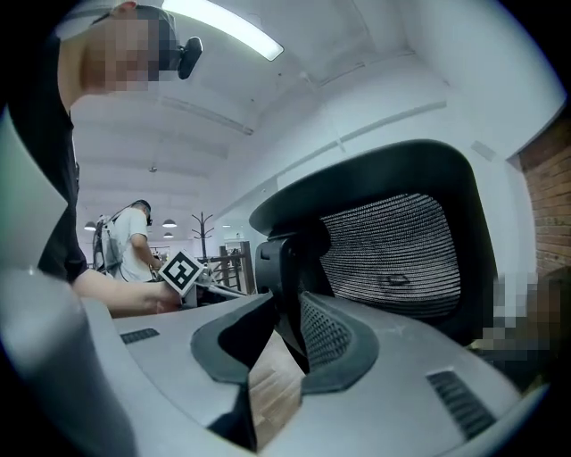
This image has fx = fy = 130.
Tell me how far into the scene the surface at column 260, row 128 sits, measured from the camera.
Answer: Its depth is about 2.24 m.
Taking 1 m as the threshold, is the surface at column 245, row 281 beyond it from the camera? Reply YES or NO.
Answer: YES
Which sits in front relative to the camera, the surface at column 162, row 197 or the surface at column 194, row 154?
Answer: The surface at column 194, row 154, I think.
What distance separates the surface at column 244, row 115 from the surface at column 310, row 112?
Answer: About 1.32 m, straight-line.
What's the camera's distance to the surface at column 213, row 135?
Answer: The surface at column 213, row 135 sits about 2.45 m away.
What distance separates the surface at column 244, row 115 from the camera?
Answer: About 2.01 m from the camera.
